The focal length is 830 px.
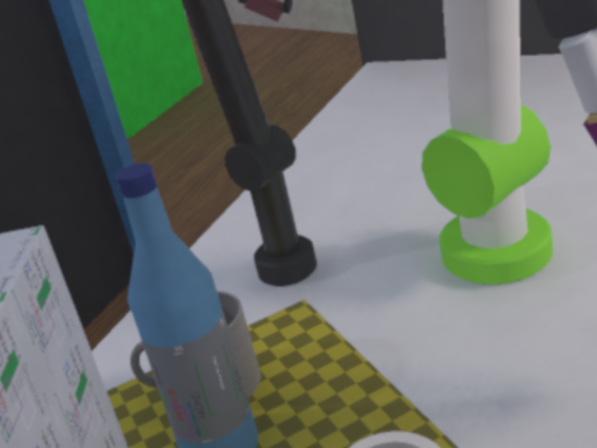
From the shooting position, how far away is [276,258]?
1.054 metres

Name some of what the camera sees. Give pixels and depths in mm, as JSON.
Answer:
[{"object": "block", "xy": [264, 4], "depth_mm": 1122}, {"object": "box", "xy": [14, 433], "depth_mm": 536}, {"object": "bottle", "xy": [184, 336], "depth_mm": 725}]

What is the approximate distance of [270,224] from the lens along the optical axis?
3.387ft

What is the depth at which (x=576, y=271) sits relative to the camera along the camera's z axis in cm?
95.9

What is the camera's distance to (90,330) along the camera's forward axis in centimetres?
239.0

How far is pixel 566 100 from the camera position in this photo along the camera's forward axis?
138.7cm

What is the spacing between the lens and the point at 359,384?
866 mm

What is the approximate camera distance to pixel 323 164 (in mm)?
1356
